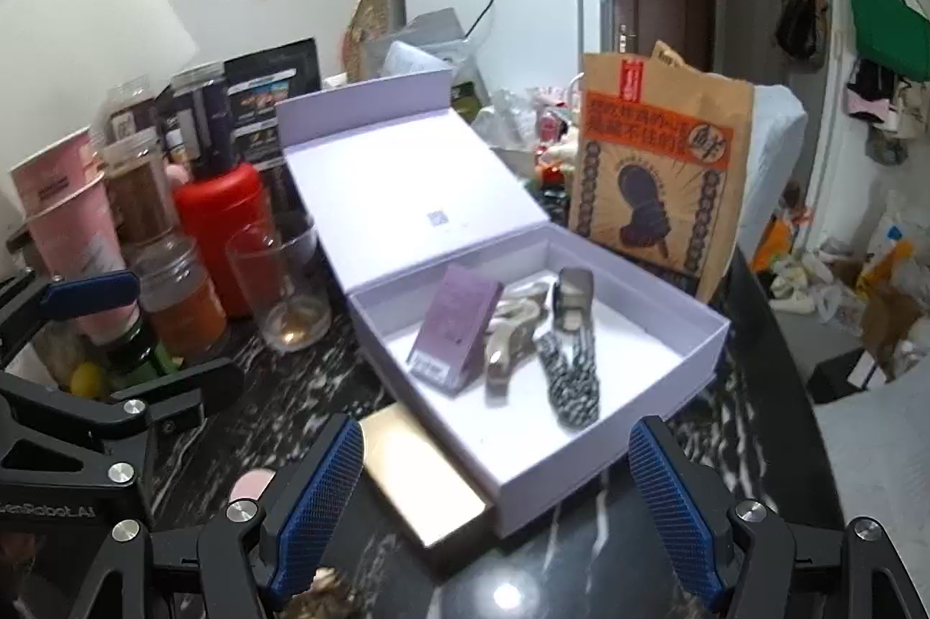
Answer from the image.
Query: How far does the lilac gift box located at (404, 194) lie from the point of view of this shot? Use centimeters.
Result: The camera is 42.8 cm from the lilac gift box located at (404, 194).
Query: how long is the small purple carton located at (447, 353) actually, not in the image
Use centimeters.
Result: I'd put the small purple carton located at (447, 353) at 9.2 cm.
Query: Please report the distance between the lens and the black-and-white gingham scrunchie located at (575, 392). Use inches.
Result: 12.0 in from the camera.
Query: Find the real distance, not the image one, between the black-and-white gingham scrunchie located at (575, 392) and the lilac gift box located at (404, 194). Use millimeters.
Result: Somewhere around 259 mm.
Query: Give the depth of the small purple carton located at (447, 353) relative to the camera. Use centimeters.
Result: The camera is 33.5 cm from the small purple carton located at (447, 353).
